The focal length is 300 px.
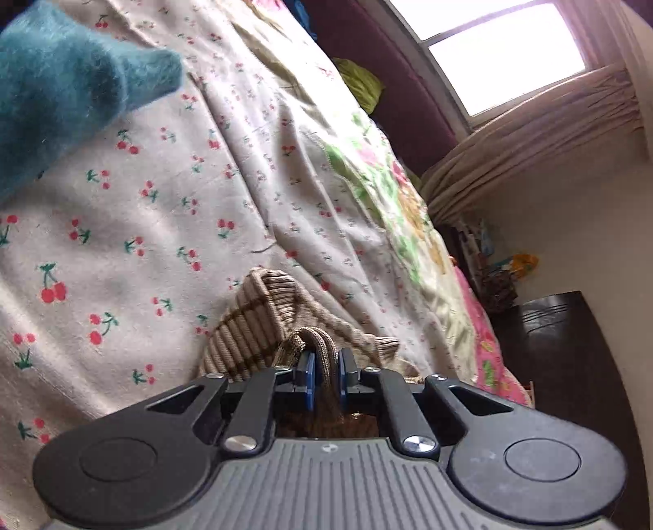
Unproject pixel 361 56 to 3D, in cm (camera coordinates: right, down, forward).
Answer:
(19.9, -137.7, 146.6)

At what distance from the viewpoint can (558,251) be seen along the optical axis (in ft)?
4.997

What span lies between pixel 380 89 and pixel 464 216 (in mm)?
981

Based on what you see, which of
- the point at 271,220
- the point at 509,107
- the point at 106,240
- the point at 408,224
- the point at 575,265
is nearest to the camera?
the point at 106,240

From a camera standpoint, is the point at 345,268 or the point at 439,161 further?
the point at 439,161

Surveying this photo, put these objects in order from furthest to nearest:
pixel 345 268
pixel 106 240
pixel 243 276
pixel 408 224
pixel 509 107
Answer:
pixel 509 107, pixel 408 224, pixel 345 268, pixel 243 276, pixel 106 240

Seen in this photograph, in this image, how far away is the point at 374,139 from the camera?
0.797m

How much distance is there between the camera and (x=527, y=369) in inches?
43.54

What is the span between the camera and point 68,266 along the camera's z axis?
94mm

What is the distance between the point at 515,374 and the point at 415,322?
990mm

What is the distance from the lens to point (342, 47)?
1430mm

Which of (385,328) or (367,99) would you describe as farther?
(367,99)

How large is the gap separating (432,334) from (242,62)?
496 mm

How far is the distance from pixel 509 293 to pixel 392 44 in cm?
163.0

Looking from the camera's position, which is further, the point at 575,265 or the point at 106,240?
the point at 575,265

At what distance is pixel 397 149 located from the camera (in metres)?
1.800

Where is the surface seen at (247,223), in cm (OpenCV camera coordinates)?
(-6.2, -4.6, 22.5)

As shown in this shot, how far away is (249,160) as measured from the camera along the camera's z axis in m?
0.235

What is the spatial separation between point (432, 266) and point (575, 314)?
3.632 feet

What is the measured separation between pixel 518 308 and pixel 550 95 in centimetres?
147.1

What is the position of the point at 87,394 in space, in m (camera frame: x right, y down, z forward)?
(-0.096, 0.044, 0.086)

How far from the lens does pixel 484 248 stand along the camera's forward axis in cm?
186.5

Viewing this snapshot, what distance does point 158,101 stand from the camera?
148 mm
